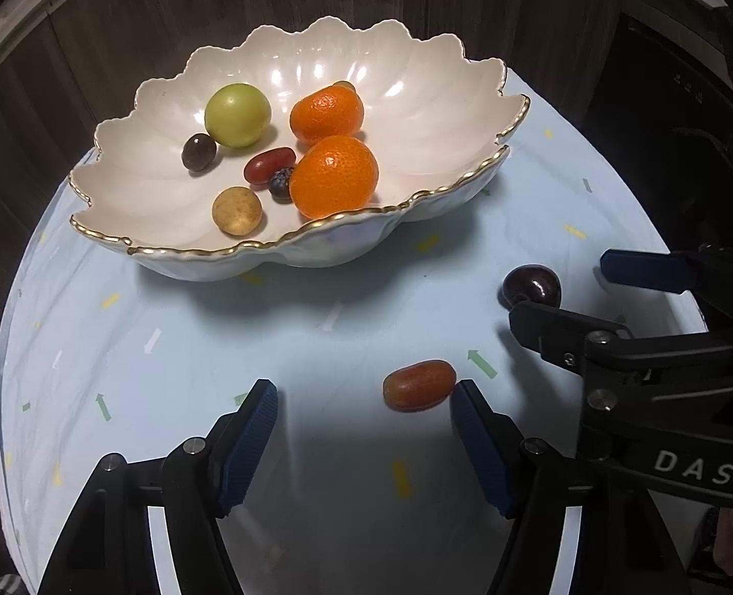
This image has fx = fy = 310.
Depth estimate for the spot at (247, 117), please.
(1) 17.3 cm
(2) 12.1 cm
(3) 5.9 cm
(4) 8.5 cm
1
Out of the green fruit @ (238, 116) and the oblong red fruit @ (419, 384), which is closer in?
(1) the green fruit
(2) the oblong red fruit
2
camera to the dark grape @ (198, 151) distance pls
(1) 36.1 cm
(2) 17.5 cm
2
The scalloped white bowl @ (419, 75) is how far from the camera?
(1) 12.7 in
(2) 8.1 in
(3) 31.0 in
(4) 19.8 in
2
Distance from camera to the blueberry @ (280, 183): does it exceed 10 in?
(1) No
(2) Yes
1
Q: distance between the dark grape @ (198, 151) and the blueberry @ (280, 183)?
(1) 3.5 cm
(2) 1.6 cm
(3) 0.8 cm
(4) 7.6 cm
4
